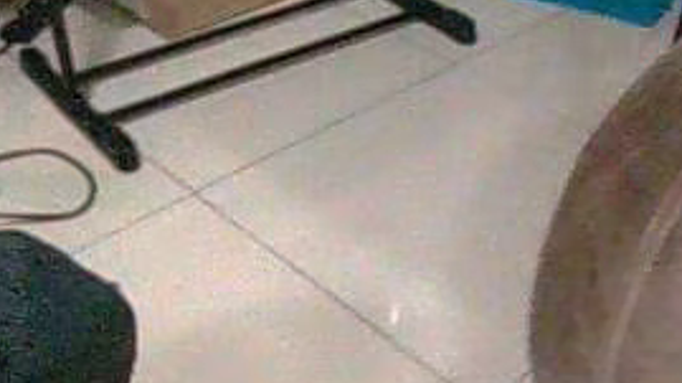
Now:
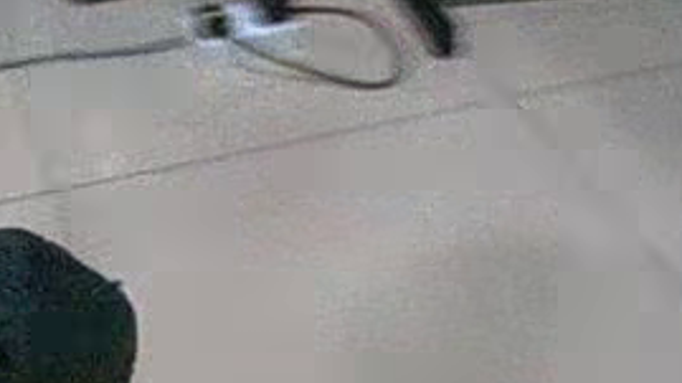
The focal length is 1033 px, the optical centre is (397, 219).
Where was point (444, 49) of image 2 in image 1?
[132, 162]
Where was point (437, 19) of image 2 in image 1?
[119, 136]
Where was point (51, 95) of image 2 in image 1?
out of view
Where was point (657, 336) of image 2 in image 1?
[346, 364]
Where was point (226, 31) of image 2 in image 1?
out of view
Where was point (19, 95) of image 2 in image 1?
out of view
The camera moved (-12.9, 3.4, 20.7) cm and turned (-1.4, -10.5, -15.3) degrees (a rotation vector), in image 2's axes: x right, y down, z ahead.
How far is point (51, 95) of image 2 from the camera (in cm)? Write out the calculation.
In image 1: out of view, so can't triangulate
Depth by eye ≈ 115.8 cm
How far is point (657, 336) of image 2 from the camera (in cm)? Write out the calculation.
In image 1: (346, 364)
Lens distortion: small
Corrected for the turn = (346, 364) rotated by (1.4, 10.5, 15.3) degrees = (500, 346)
Parallax in x = 500 − 657 = -157 px
Pixels from centre = 500 − 397 = 103 px
Depth = (focal length × move right − pixels from centre × move ahead) ÷ parallax = (1033 × (-12.9) − 103 × 20.7) ÷ (-157) = (-13325.7 − 2132.1) ÷ (-157) = -15457.8 ÷ (-157) = 98.5 cm
